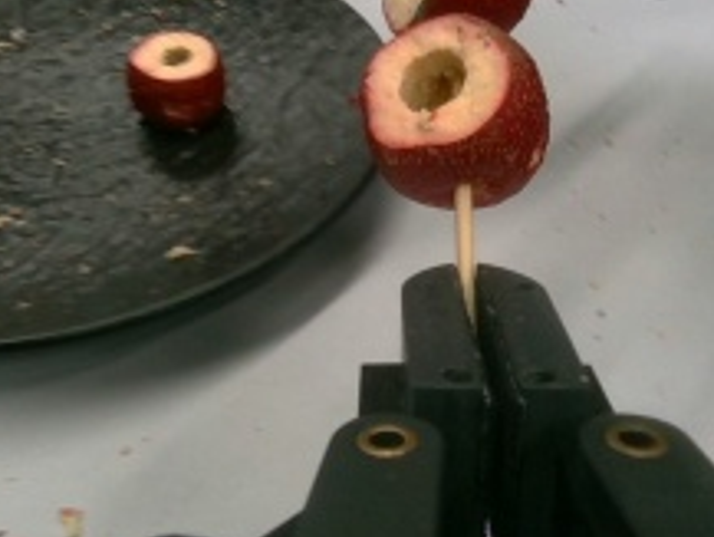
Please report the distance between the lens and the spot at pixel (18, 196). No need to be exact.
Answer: The spot at pixel (18, 196) sits about 21 cm away.
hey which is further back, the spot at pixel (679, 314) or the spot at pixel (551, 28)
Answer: the spot at pixel (551, 28)
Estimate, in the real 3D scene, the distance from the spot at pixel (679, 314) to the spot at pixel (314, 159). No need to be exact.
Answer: About 11 cm apart.
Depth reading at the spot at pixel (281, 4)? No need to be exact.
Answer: 27 cm or so.
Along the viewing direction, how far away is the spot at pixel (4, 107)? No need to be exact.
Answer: I'd say 24 cm.
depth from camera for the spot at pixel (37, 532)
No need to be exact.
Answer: Looks like 15 cm.
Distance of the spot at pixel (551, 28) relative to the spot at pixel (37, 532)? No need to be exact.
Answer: Roughly 27 cm.
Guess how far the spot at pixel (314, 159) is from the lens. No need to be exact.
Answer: The depth is 21 cm.
